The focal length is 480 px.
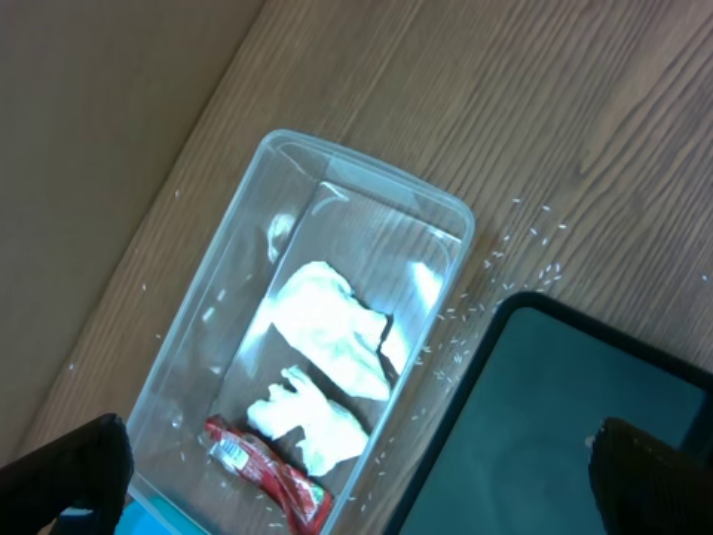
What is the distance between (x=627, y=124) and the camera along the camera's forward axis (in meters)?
0.394

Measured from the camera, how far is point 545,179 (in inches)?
16.10

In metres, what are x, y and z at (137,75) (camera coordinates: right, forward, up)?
(-0.205, 0.450, 0.181)

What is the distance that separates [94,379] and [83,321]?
0.218ft

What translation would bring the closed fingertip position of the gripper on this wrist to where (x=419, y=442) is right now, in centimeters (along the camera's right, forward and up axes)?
(5.4, 31.9, -11.5)

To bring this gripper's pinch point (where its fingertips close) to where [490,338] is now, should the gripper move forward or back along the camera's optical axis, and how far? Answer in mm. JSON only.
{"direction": "forward", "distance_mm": 307}

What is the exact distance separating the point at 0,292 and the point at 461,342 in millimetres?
420

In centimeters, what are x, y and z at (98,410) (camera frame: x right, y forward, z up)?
(-28.2, 52.7, -15.7)

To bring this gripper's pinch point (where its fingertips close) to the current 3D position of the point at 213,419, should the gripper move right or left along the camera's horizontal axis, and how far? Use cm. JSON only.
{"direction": "left", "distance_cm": 12.9}

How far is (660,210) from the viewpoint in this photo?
37.8 cm

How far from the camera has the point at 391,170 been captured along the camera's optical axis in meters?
0.350

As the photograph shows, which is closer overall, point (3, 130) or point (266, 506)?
point (3, 130)

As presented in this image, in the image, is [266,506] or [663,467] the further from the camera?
[266,506]

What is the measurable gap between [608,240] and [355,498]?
1.008 ft

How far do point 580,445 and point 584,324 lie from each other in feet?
0.304

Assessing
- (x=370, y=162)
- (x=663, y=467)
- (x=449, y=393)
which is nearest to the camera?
(x=663, y=467)

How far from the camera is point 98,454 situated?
0.278 ft

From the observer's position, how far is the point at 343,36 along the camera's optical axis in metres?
0.492

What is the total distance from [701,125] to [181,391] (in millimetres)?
486

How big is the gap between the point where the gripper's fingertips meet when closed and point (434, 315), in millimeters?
301

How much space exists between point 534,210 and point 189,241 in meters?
0.349

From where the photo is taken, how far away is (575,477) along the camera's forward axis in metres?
0.368

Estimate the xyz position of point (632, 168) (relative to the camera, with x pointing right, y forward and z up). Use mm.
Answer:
(225, 389, 81)

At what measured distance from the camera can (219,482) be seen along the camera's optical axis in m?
0.468

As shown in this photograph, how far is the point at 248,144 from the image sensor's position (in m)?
0.511

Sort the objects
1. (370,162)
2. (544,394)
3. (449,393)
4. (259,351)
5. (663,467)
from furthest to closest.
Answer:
1. (259,351)
2. (449,393)
3. (544,394)
4. (370,162)
5. (663,467)

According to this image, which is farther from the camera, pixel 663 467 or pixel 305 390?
pixel 305 390
